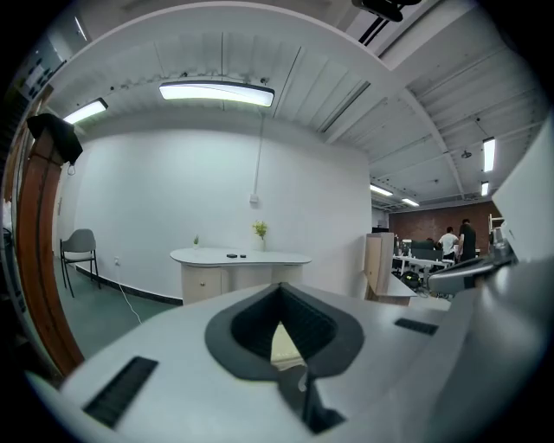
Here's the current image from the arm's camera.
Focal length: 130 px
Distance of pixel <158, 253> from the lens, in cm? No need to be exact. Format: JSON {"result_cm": 116}
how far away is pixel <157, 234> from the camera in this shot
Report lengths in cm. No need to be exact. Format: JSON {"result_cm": 117}
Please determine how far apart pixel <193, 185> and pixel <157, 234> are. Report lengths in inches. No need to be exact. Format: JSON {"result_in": 27}
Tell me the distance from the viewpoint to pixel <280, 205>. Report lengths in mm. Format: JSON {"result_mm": 1529}
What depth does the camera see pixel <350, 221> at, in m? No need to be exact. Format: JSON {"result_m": 1.78}
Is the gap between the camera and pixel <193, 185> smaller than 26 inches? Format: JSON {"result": false}
